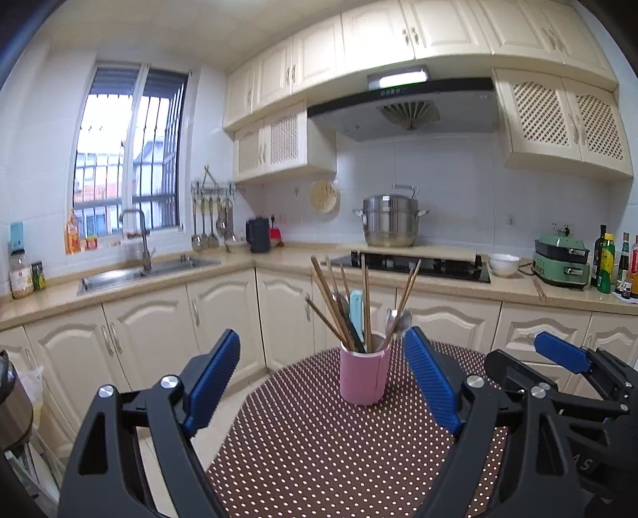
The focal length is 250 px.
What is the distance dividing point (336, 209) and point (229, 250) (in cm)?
84.1

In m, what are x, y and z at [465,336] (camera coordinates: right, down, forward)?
(0.534, 0.258, 0.768)

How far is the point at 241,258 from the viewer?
1405 millimetres

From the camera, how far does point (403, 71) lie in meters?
0.86

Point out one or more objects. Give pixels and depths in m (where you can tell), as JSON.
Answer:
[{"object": "polka-dot tablecloth", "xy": [319, 458], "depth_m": 0.259}, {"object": "pink cup", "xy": [365, 375], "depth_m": 0.362}, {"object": "metal spoon", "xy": [402, 318]}, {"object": "pale blue handle", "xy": [355, 307], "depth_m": 0.412}]

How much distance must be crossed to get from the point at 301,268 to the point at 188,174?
1.13 m

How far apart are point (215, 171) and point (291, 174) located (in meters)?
0.60

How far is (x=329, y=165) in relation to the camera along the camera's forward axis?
1.53m

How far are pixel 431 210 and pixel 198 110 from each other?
1.79 m

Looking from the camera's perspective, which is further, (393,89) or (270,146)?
(270,146)

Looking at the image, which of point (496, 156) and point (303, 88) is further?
point (303, 88)

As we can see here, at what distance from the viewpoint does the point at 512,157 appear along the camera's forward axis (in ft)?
2.57

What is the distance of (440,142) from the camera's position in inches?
45.88

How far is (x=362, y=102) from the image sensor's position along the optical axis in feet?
2.96

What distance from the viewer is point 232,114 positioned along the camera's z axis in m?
1.52

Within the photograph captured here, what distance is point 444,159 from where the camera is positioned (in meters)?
1.18

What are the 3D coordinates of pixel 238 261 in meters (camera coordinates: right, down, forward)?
(-0.461, -0.032, 1.311)

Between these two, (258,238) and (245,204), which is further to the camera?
(245,204)
